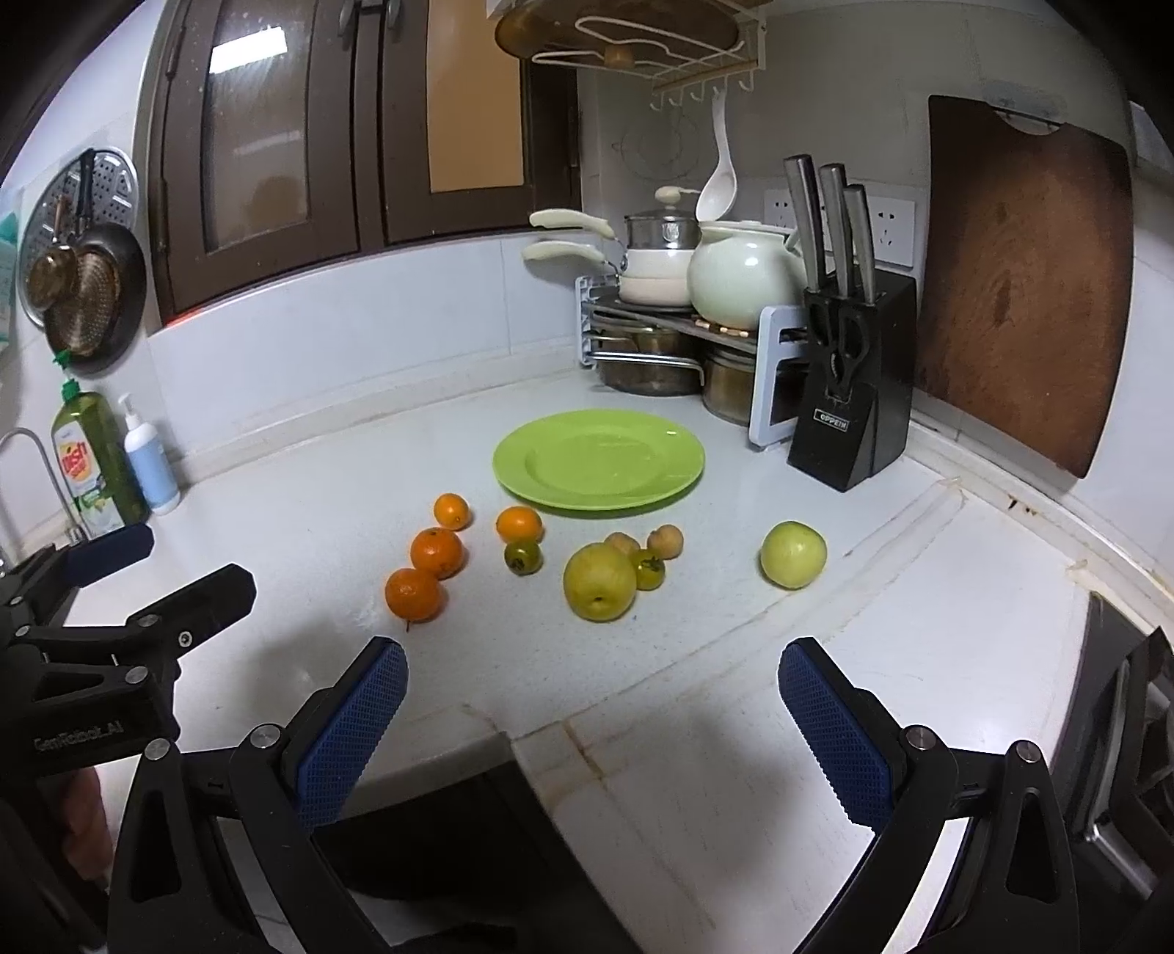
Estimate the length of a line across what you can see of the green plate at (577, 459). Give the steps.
Physical size: about 21.8 cm
Opposite edges: (493, 460), (704, 460)
Size in pixels = 704 - 493 = 211 px
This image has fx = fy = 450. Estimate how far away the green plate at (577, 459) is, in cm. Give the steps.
Distance from the camera = focal length * physical size / size in pixels = 450 * 21.8 / 211 = 46.5 cm
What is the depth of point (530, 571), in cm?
34.2
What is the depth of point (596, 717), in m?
0.242
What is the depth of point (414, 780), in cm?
21.3
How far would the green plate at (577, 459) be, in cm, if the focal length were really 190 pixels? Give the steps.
Distance from the camera = focal length * physical size / size in pixels = 190 * 21.8 / 211 = 19.6 cm
